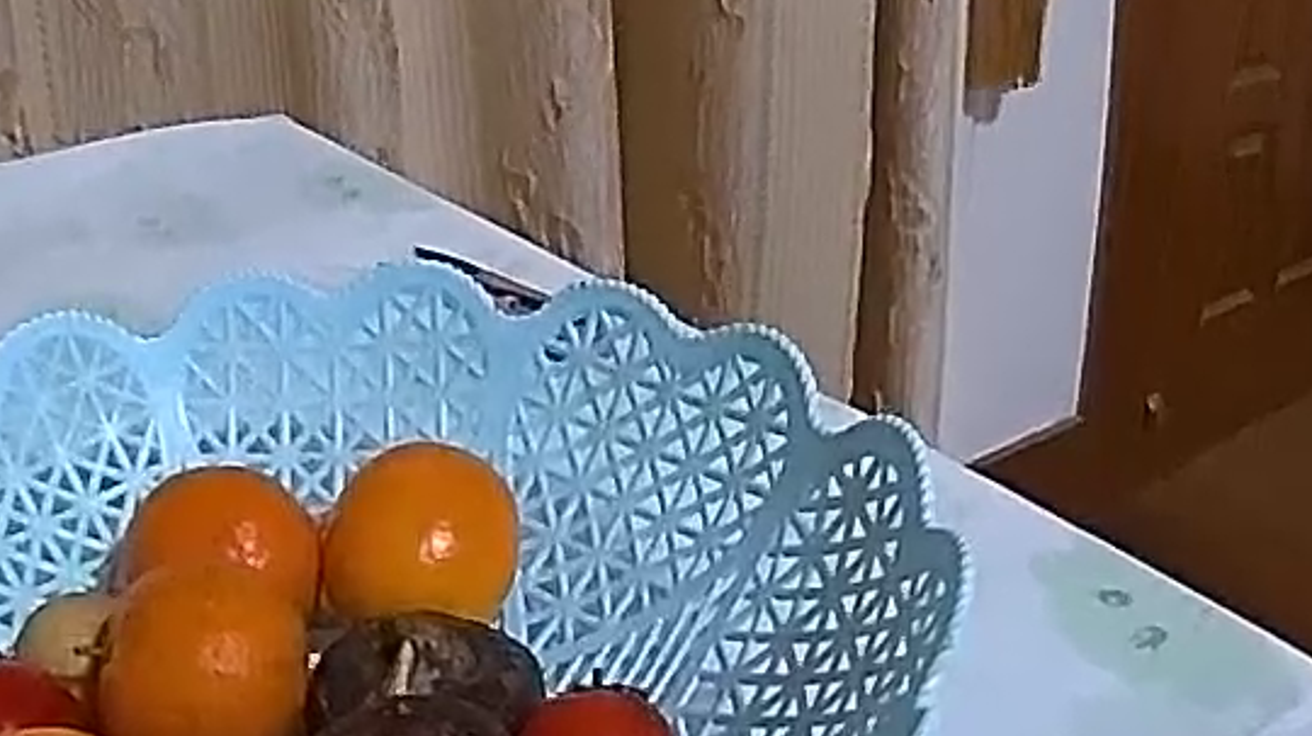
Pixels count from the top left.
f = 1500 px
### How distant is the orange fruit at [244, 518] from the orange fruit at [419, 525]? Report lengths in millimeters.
33 mm.

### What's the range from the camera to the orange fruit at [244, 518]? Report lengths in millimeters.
279 mm.

